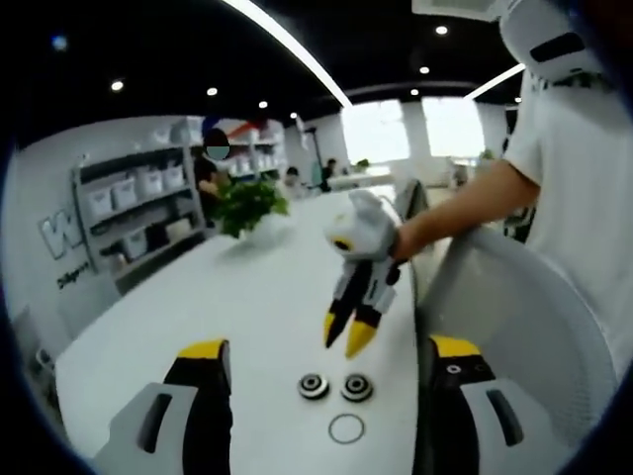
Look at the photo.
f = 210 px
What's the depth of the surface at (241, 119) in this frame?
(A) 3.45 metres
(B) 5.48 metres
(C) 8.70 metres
A
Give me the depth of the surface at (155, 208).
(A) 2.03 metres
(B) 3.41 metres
A
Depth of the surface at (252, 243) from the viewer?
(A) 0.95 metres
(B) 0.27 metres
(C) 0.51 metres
A
